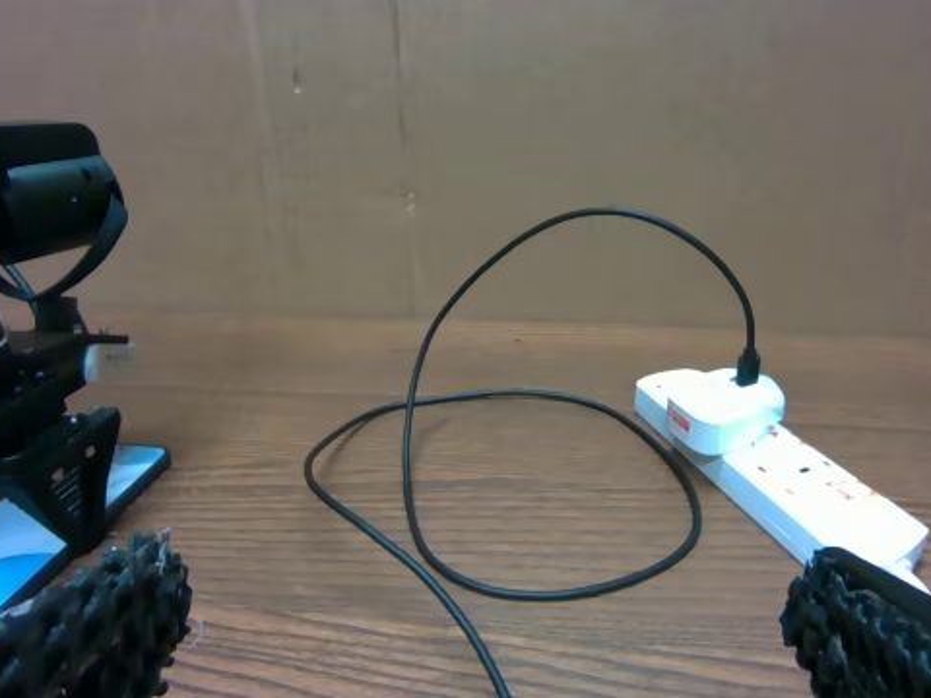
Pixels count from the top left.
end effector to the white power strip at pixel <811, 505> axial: 0.204 m.
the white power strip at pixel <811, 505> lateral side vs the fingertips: Right.
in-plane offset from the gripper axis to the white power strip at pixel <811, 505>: Right by 0.167 m, down by 0.149 m.
